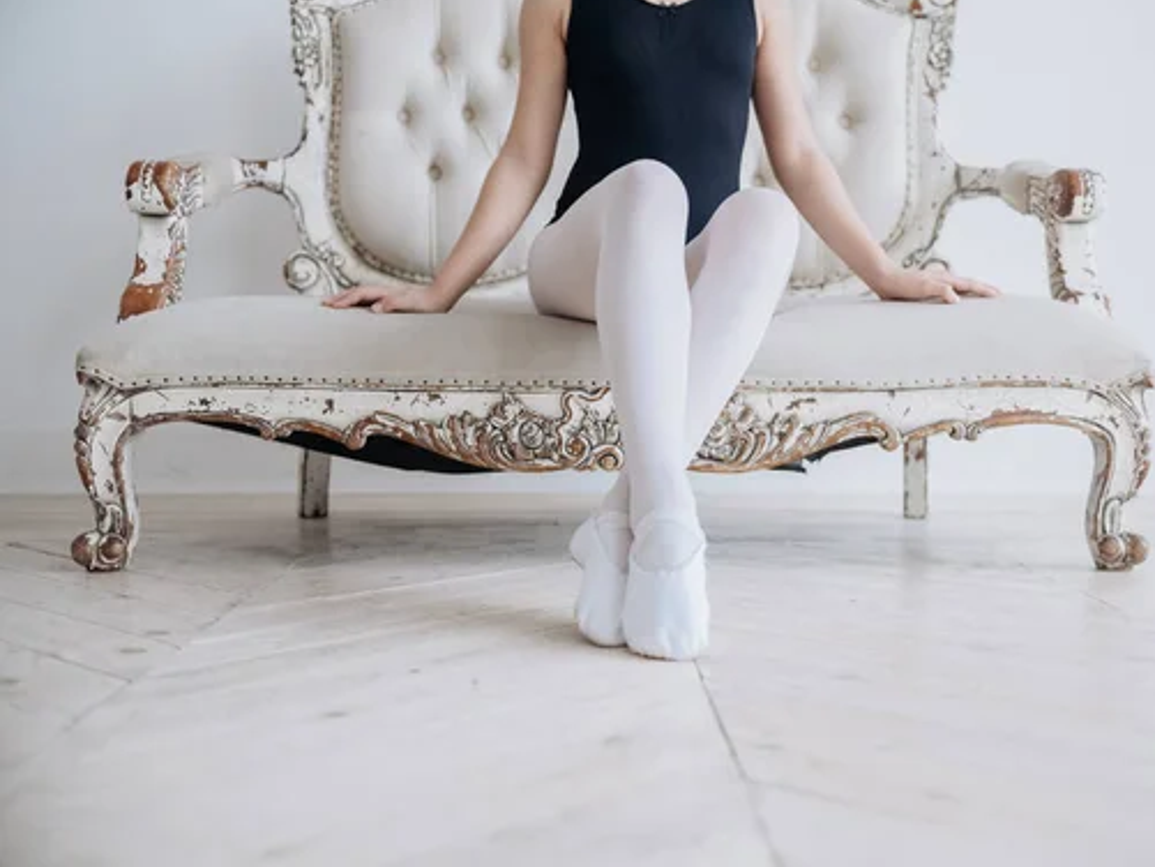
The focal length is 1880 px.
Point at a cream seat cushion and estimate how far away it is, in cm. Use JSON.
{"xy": [575, 351], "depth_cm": 245.5}
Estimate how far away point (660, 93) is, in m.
2.46
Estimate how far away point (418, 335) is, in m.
2.46
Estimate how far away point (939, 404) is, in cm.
251.8
